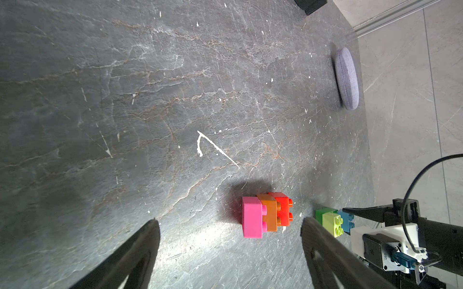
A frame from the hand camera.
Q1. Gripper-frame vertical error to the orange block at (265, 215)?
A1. Down by 6.3 cm.

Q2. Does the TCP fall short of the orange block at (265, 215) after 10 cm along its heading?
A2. Nope.

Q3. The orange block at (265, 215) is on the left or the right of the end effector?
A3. Right.

